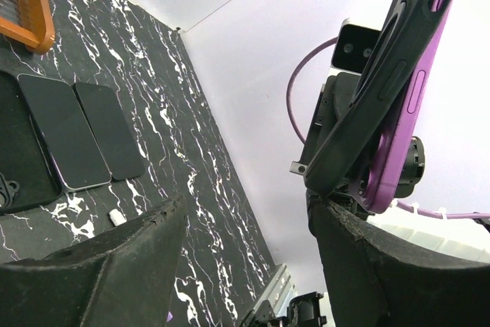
Input: Tell me the sideways offset of the black phone case at [412, 24] relative to the end effector. In inches, please.
Output: 2.5 to the right
Input: Figure out the distance from the fingertips to the purple-edged phone at [374, 197]. In inches, please. Leave out the unit.
Output: 2.3
Input: how far is the black phone case at [412, 24] in front of gripper along the direction its pointing
In inches, please. Leave out the unit.
Output: 1.3
